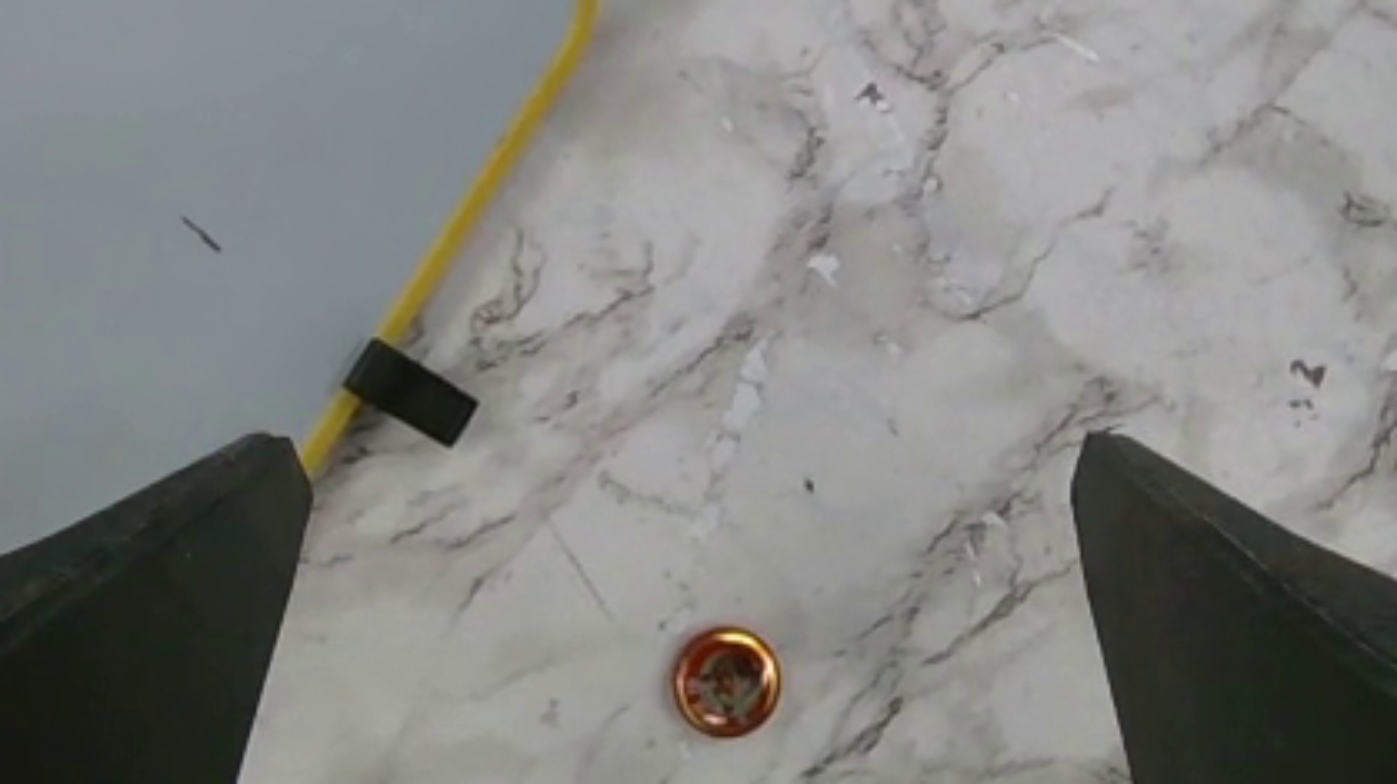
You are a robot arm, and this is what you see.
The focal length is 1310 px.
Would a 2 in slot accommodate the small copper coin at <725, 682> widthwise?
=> Yep
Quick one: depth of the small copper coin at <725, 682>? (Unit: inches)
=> 12.2 in
